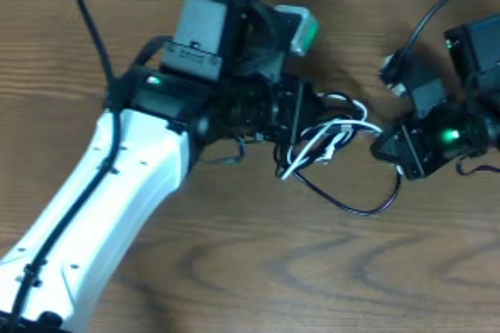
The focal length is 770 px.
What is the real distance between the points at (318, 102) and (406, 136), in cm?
9.7
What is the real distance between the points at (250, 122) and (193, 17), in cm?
11.9
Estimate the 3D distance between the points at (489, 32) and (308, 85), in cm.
17.8
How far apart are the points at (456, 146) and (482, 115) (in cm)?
10.6
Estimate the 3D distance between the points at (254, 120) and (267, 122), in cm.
2.0
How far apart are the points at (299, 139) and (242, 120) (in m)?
0.06
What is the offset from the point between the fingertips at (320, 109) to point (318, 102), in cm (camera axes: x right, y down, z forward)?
-0.2, -0.6, -2.1
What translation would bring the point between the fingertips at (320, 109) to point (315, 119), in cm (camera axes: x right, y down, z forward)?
-0.6, 1.1, -1.9
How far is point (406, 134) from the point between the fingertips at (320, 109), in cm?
9.4
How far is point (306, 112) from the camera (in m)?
0.80
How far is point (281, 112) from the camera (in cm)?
71.6
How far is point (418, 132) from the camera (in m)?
0.81
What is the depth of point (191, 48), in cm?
61.8
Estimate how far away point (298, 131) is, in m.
0.71
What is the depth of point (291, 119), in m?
0.71
